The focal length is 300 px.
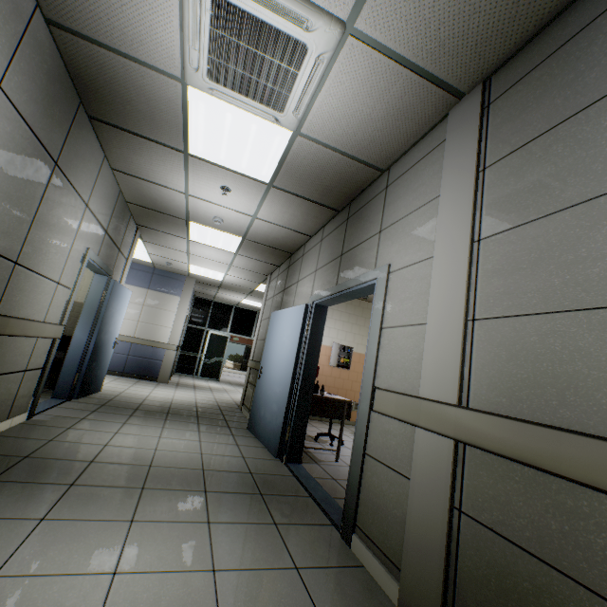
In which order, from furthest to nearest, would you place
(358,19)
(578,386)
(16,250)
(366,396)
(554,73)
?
1. (16,250)
2. (366,396)
3. (358,19)
4. (554,73)
5. (578,386)

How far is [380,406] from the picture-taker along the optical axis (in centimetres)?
221

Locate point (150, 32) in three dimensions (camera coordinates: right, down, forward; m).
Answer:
(-1.10, -1.94, 2.17)

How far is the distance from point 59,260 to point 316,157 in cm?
304

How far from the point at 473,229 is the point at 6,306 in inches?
149

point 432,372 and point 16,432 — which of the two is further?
point 16,432

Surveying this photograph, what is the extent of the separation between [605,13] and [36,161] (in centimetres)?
387

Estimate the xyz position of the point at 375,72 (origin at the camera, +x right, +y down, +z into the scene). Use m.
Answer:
(0.51, -1.64, 2.15)

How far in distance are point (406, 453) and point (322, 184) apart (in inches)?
114

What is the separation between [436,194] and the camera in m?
2.29

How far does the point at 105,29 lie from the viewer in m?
2.21

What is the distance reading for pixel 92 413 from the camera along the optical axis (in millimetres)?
4328

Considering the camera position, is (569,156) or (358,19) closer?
(569,156)

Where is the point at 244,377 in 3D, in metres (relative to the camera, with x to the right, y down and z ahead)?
(-3.61, 4.48, 18.50)

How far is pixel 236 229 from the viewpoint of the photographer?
17.3 feet

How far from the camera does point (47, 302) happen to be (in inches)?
133

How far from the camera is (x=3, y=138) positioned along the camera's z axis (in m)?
2.15

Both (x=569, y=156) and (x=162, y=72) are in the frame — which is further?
(x=162, y=72)

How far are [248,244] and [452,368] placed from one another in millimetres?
4804

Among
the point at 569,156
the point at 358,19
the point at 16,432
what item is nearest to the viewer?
the point at 569,156

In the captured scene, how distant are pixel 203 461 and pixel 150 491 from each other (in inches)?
36.1

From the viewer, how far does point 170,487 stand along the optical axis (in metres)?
2.59

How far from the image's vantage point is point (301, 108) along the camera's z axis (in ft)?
8.25
